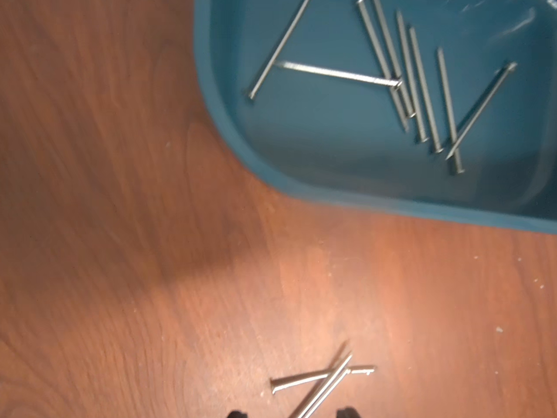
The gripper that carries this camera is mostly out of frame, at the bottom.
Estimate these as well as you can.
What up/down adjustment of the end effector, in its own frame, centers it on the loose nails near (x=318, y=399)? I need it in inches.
down: 3.7 inches
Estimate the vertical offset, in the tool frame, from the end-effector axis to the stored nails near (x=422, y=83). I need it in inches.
up: 3.6 inches
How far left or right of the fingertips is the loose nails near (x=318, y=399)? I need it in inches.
right: 0.6 inches
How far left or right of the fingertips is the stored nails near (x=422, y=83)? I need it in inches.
right: 3.3 inches
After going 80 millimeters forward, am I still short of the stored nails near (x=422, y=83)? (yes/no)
yes
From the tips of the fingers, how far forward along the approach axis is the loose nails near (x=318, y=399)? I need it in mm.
76 millimeters
